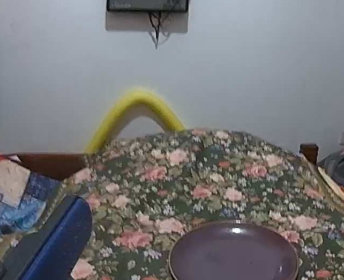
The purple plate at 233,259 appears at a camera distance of 0.493 meters.
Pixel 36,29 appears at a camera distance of 1.539 meters.
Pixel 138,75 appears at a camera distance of 1.663 meters.
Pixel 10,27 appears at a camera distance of 1.520 meters.
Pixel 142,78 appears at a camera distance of 1.669 meters.
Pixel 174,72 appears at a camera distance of 1.670 meters.
